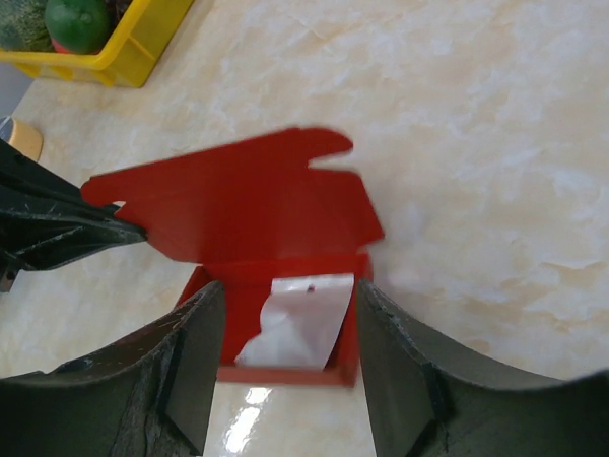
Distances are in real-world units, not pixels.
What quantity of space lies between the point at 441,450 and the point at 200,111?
408 mm

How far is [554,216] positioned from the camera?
22.3cm

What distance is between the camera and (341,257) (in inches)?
9.63

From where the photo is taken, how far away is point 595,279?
0.203 m

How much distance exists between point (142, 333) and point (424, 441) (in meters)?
0.066

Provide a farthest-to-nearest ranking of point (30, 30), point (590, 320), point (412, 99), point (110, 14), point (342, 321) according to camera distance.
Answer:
point (30, 30), point (110, 14), point (412, 99), point (342, 321), point (590, 320)

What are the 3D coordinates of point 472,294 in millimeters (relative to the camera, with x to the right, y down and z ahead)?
(96, 38, 227)

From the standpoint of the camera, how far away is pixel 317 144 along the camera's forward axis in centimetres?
16.8

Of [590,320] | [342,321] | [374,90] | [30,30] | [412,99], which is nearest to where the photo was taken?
[590,320]

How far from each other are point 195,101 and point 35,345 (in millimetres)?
302

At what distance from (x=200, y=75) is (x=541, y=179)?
358mm

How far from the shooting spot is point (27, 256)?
249 mm

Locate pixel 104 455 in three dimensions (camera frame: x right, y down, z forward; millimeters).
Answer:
(-30, 34, 58)

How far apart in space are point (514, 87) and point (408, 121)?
70 mm

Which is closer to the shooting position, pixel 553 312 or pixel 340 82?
pixel 553 312

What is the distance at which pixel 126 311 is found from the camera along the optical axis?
353 mm

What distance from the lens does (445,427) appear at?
0.062 meters

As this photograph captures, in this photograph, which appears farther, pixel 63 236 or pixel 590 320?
pixel 63 236

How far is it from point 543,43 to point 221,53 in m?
0.312

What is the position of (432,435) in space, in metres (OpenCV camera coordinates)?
(0.022, 0.036, 0.068)

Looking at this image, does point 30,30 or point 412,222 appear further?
point 30,30

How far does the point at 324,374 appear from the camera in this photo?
23.1 cm

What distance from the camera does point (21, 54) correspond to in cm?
56.1
